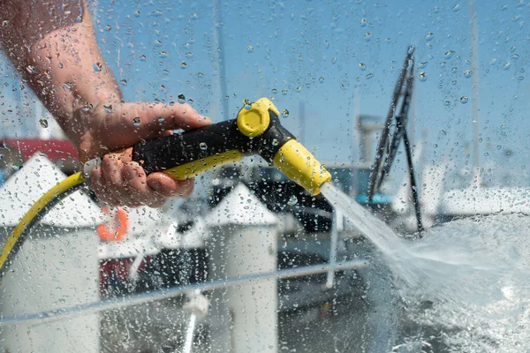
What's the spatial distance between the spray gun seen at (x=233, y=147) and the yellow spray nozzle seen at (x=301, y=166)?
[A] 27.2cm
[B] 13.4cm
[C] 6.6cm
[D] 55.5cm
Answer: C
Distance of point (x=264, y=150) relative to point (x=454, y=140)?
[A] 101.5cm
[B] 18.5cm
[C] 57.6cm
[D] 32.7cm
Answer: B
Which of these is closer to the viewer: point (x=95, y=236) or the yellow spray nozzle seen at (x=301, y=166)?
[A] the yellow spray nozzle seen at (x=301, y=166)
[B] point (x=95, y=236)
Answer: A
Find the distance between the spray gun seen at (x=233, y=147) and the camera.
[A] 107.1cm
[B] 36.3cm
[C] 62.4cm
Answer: C
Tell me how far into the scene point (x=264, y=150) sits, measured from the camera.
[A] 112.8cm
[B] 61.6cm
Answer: B
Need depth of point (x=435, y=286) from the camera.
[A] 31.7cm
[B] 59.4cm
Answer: B
